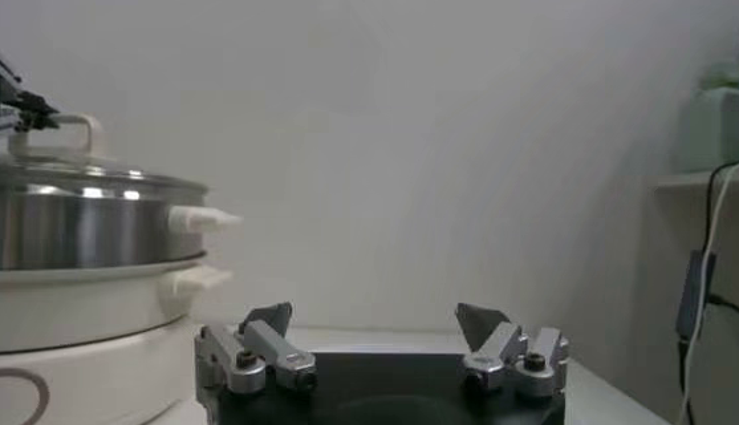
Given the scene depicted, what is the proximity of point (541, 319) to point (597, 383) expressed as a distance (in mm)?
270

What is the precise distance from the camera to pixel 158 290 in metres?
0.377

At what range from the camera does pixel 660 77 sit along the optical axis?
83.4 cm

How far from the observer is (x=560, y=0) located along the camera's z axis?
2.616 feet

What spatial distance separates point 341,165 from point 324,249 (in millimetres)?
149

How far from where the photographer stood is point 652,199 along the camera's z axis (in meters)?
0.848

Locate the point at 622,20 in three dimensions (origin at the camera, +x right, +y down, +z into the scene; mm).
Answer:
(472, -358, 817)

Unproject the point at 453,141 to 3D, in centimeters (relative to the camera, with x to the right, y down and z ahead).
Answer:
(14.9, -12.7, 78.3)

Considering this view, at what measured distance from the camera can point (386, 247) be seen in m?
0.776

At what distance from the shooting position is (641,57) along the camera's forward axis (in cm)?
82.6

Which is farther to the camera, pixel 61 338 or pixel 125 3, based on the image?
pixel 125 3

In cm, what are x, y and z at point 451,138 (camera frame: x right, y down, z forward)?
(14.7, -13.2, 78.3)

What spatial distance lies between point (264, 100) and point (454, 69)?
1.110 feet

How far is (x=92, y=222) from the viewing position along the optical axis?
320 millimetres

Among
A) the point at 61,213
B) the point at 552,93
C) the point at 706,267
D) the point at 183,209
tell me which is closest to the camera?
the point at 61,213

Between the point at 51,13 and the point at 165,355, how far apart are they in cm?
63.4

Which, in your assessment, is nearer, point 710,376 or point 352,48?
point 352,48

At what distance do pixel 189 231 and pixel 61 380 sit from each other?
0.477ft

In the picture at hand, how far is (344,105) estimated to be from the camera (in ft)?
2.465

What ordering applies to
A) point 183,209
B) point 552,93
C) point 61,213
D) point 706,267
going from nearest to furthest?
point 61,213 < point 183,209 < point 706,267 < point 552,93

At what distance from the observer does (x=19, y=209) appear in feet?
0.956

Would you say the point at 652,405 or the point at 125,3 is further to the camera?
the point at 652,405

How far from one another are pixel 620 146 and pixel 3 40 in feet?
3.580
